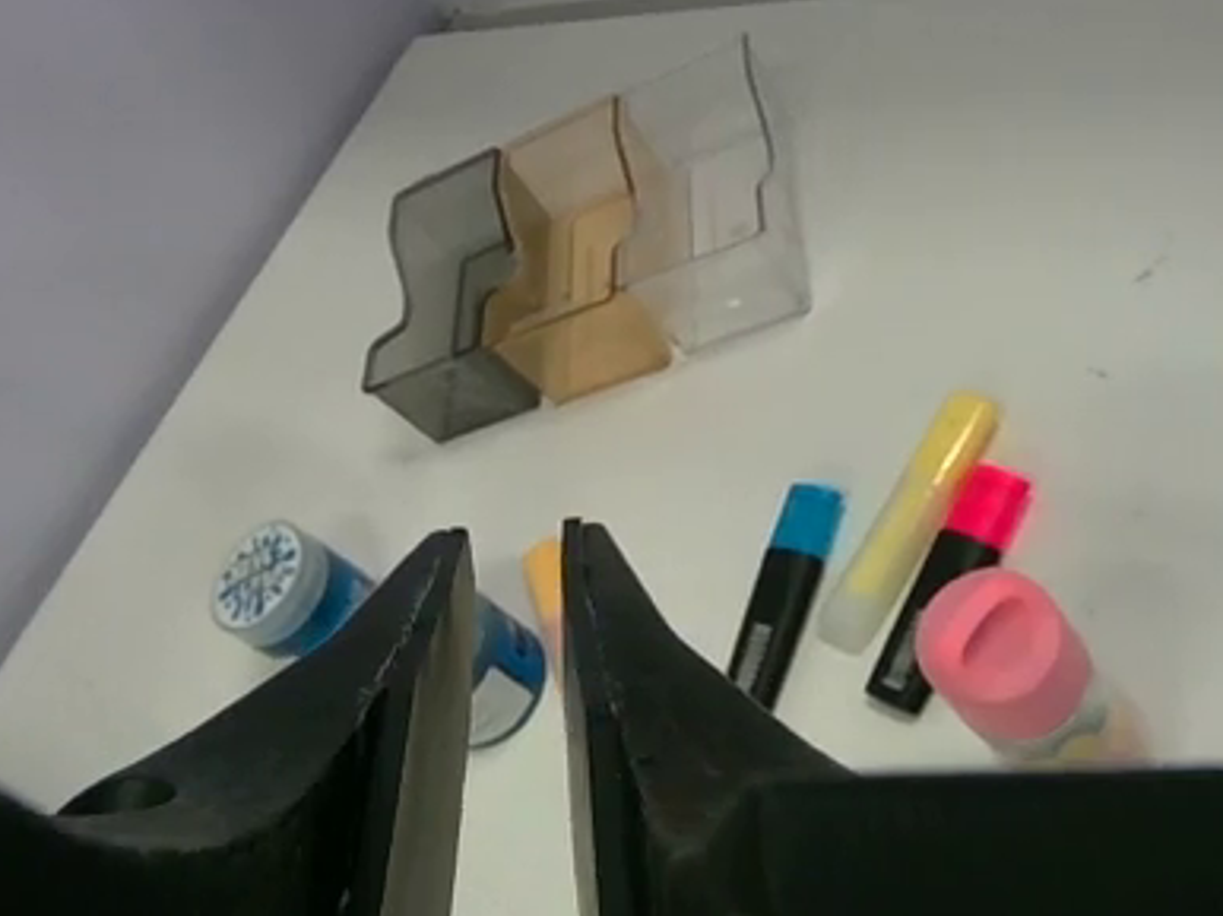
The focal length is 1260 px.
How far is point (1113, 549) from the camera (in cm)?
47.2
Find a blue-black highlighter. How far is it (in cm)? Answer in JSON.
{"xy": [803, 537], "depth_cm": 53.6}
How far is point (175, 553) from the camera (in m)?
0.812
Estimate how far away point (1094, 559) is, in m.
0.473
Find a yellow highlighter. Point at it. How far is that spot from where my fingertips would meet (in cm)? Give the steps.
Where the fingertips would meet: pixel (517, 549), depth ≈ 14.9 cm
Yellow highlighter: pixel (866, 591), depth ≈ 50.7 cm
Forward = object depth − fingertip depth = 50.7 − 14.9 = 35.8 cm
Right of the fingertips ≈ 12.9 cm
Down from the fingertips ≈ 6.4 cm
Distance = √(forward² + right² + down²) = √(35.8² + 12.9² + 6.4²) = 38.6 cm
